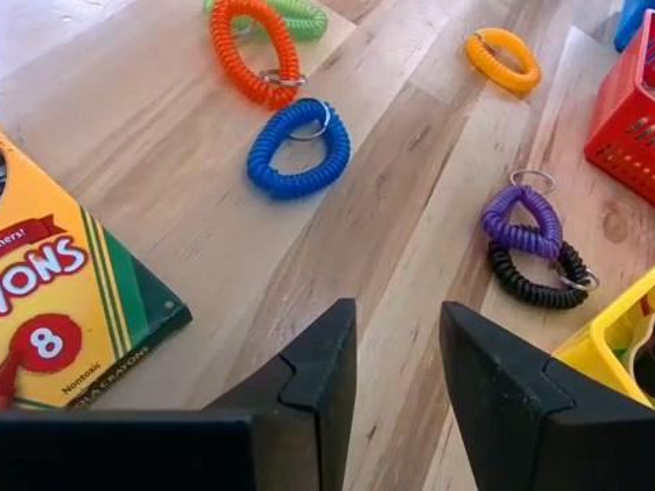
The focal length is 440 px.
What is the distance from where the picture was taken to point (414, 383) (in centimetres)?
17.2

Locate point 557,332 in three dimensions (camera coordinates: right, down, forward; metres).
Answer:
(0.110, 0.042, 0.204)

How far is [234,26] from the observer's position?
22.8 cm

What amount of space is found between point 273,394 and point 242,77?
0.185m

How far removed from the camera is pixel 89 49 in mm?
205

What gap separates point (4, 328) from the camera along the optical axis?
0.132 metres

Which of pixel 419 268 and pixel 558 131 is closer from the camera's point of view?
pixel 419 268

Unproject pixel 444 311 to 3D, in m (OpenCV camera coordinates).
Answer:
(0.026, 0.015, 0.098)

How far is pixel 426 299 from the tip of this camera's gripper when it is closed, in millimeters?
88

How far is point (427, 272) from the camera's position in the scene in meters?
0.199

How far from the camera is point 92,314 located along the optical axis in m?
0.141

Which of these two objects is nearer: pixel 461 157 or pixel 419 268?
pixel 419 268

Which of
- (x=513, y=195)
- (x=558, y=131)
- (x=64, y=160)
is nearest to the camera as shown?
(x=64, y=160)

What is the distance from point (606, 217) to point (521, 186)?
71mm

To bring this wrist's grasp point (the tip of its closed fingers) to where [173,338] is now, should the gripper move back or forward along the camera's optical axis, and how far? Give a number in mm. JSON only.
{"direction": "forward", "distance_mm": 47}

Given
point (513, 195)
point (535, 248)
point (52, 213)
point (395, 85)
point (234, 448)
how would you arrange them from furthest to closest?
point (395, 85)
point (513, 195)
point (535, 248)
point (52, 213)
point (234, 448)

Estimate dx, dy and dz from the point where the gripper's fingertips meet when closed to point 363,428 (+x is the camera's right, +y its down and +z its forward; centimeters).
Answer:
(-0.5, 4.6, 5.0)

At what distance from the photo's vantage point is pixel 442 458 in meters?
0.160

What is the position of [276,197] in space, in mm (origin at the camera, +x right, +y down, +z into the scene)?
(-22, -21, 195)

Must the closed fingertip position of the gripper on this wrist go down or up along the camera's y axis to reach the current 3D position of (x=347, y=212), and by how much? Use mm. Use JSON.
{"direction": "up", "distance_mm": 35}

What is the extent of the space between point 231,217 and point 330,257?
4.4cm

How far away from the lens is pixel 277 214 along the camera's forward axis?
0.191 m

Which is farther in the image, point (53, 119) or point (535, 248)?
point (535, 248)

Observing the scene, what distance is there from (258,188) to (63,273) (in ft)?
0.266

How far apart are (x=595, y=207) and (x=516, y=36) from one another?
15.5 centimetres

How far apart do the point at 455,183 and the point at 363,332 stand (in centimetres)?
10.3

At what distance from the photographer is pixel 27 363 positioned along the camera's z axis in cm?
13.0
